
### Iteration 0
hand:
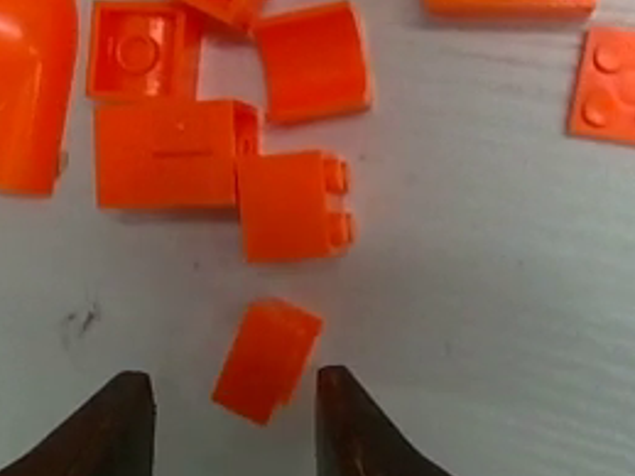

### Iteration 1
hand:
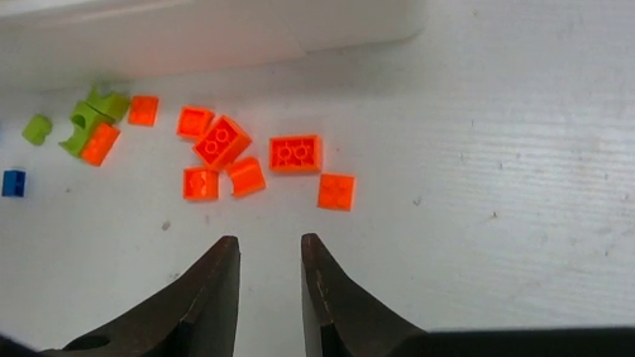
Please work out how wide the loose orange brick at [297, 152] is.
Approximately 0.7 inches
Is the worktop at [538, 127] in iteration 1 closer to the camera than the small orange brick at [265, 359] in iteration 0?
No
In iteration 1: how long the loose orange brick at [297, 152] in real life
Approximately 1.0 inches
